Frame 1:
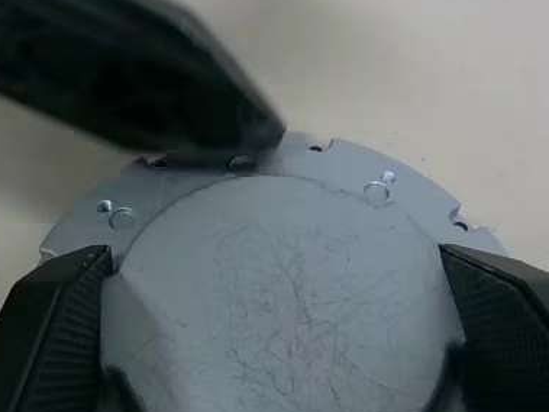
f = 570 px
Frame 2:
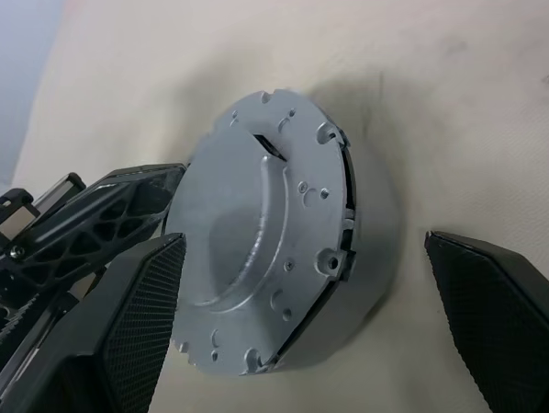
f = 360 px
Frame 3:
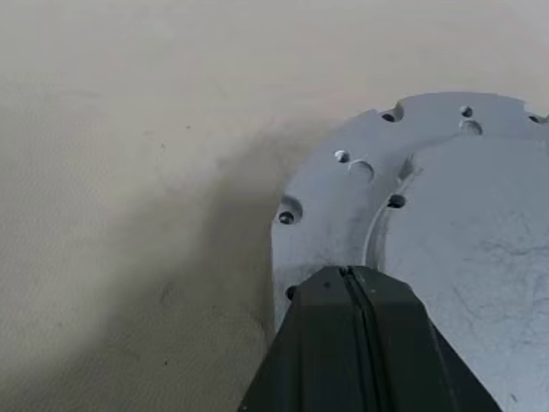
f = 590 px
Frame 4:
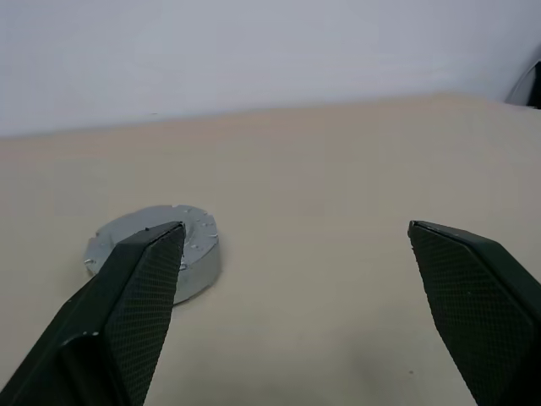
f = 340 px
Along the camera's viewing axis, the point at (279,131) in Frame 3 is one hundred sixty-nine millimetres out.
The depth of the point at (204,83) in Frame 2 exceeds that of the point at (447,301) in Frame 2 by one hundred twenty-eight millimetres.
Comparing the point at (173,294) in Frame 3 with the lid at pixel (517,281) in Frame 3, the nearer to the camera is the lid at pixel (517,281) in Frame 3.
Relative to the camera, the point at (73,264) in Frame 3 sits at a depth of one hundred twenty-three millimetres.
